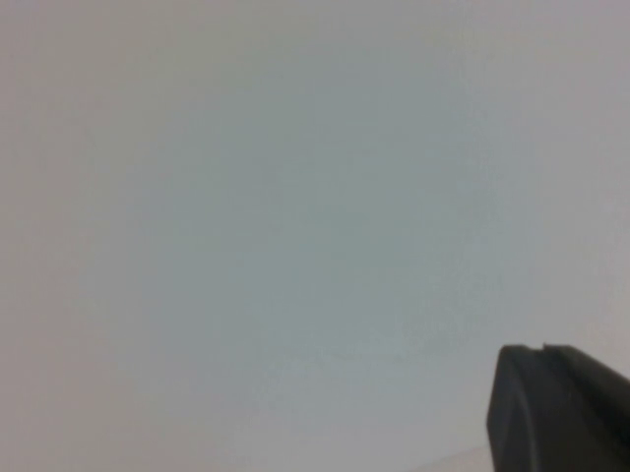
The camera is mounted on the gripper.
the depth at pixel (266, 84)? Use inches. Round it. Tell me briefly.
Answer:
Measured from the camera, pixel (266, 84) is 16 inches away.
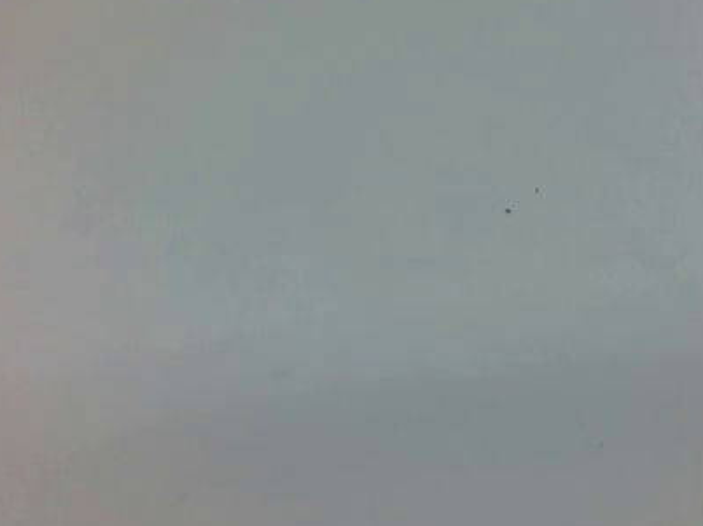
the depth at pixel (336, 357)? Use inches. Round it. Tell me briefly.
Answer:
Measured from the camera, pixel (336, 357) is 13 inches away.
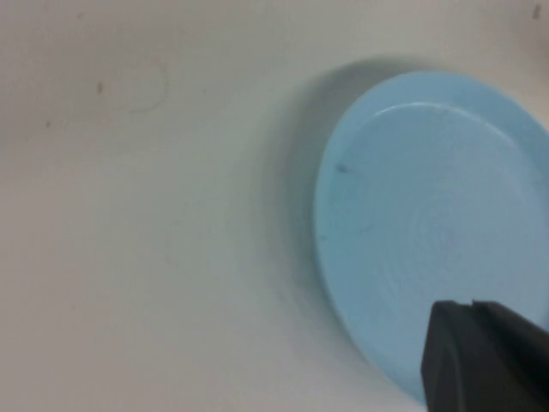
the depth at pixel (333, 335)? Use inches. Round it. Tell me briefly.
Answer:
Measured from the camera, pixel (333, 335) is 10 inches away.
